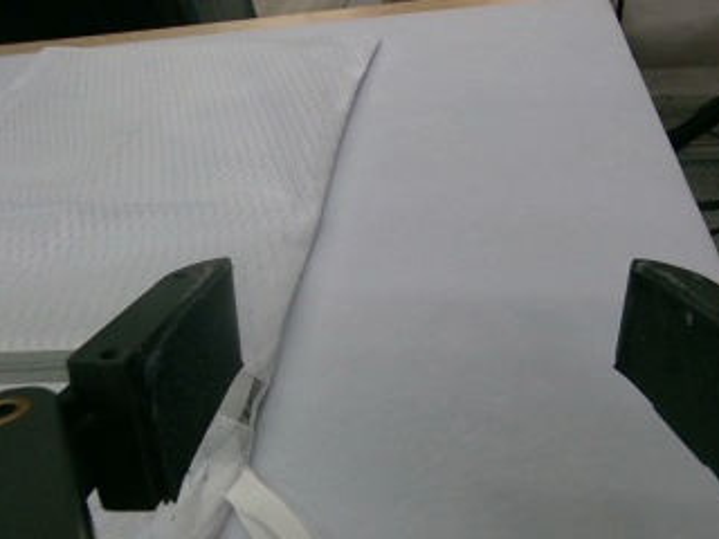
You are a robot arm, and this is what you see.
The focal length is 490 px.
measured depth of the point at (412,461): 142 millimetres
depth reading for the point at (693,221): 181 millimetres
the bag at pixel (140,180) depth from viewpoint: 289 millimetres
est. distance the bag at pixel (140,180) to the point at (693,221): 279 millimetres
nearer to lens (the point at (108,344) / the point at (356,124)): The point at (108,344)
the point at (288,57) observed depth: 366 millimetres
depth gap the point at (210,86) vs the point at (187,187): 87 millimetres
